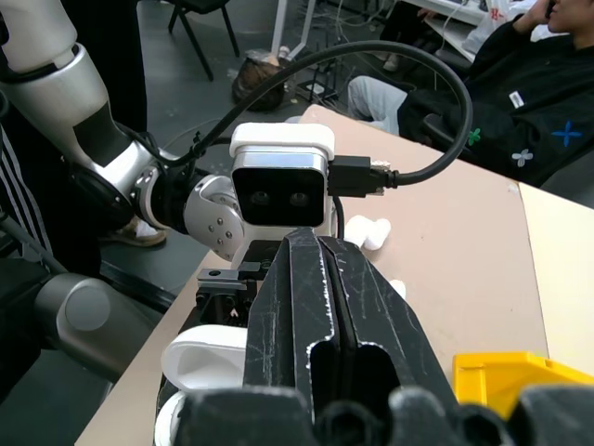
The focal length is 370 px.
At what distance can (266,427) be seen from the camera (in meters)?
0.042

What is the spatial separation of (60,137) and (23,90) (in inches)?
1.58

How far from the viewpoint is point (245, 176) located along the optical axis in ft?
0.524

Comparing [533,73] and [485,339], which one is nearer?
[485,339]

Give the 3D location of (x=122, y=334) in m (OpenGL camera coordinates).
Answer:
(-0.210, -0.138, -0.451)

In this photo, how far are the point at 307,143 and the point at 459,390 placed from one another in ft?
0.872

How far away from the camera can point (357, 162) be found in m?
0.169

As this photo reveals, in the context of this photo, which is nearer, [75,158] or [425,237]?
[75,158]

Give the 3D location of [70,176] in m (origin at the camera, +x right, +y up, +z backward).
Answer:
(-0.188, 0.039, -0.309)

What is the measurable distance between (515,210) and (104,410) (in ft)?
1.951

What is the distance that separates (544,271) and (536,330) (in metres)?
0.109

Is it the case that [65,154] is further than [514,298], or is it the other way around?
[514,298]

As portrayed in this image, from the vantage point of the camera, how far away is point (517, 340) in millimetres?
394

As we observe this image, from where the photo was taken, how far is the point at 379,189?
0.575 feet

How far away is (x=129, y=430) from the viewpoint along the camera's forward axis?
276mm

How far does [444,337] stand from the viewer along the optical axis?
0.377 m

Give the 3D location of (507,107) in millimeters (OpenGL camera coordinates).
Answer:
(536, 286, -909)

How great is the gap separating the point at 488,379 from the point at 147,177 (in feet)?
1.127

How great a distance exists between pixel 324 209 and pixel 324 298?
112 millimetres

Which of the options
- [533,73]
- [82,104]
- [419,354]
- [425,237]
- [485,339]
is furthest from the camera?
[533,73]

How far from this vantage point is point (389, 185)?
0.174 meters

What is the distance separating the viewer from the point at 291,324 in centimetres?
6.1

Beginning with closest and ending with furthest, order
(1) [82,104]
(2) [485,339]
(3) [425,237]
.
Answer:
1. (1) [82,104]
2. (2) [485,339]
3. (3) [425,237]
